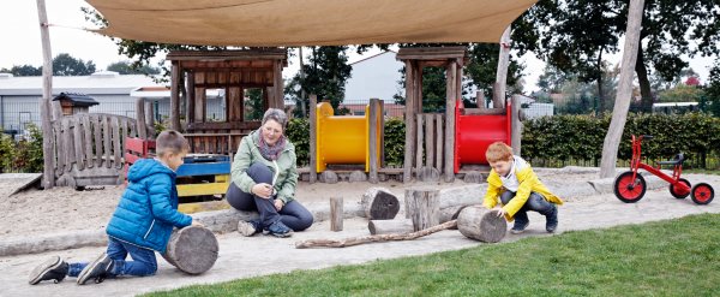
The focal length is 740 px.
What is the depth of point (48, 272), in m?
4.58
